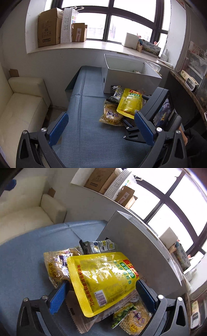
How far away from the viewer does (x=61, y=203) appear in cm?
59.5

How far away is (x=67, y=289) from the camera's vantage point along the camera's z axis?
0.315ft

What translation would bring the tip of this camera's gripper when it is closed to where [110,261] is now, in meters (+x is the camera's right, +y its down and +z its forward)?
(0.013, -0.030, 0.009)

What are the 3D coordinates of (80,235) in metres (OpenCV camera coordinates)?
(-0.067, -0.068, 0.232)

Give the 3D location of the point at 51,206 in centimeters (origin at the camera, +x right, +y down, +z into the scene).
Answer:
(-51.5, -51.7, 55.8)

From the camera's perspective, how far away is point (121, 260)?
0.148m

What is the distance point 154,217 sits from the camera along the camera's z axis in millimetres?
721

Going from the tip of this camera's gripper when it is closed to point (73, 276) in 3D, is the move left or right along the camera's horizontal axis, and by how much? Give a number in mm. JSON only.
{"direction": "left", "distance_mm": 39}

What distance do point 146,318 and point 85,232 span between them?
32.2 cm

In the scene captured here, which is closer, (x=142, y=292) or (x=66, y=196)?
(x=142, y=292)

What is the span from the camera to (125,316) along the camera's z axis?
0.382ft

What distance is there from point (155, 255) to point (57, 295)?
19.9 cm

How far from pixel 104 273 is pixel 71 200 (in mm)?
718

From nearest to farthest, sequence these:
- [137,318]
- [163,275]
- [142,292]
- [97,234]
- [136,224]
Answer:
1. [142,292]
2. [137,318]
3. [163,275]
4. [97,234]
5. [136,224]

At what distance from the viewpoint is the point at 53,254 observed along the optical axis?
4.87 inches

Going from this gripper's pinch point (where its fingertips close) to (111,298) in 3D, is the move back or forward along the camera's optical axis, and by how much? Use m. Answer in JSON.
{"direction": "back", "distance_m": 0.030}

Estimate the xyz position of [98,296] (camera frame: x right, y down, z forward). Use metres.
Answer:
(-0.004, 0.051, 0.095)

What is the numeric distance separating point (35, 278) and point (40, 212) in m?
0.926

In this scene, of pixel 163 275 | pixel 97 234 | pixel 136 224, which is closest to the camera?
pixel 163 275

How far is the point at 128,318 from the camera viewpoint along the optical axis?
0.389 ft

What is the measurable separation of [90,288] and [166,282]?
206 millimetres

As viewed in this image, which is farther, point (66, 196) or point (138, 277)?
point (66, 196)

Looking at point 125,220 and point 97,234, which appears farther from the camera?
point 97,234

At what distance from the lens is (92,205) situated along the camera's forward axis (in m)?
0.464

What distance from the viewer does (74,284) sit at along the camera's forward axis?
0.308ft

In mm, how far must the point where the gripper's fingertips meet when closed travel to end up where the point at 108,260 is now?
33

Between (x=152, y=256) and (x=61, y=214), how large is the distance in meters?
0.749
